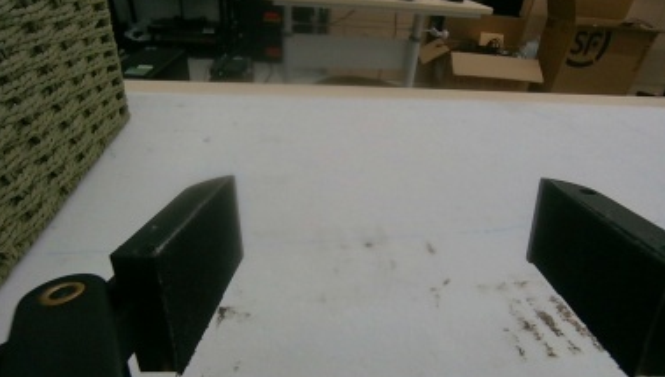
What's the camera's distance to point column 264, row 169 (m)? 0.249 meters
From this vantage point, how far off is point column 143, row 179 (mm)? 230 millimeters
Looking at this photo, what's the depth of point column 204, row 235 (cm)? 8.2 centimeters
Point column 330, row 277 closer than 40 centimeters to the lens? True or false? True
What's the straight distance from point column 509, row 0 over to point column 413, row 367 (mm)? 2712 millimeters
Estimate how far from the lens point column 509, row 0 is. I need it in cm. 230.3 centimeters
